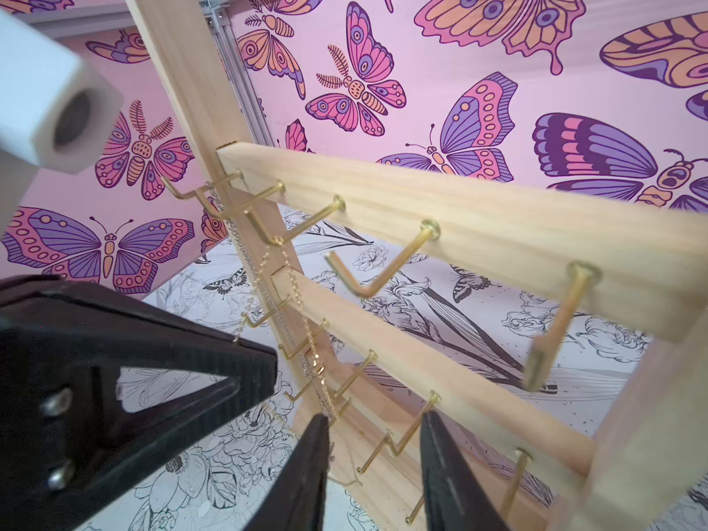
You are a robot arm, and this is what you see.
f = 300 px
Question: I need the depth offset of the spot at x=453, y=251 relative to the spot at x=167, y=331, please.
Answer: -2.3 centimeters

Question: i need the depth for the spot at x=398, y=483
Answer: 25.6 centimeters

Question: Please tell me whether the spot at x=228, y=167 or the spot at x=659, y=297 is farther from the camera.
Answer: The spot at x=228, y=167

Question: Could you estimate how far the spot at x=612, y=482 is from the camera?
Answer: 8.2 centimeters

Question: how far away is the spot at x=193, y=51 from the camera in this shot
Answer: 15.2 centimeters

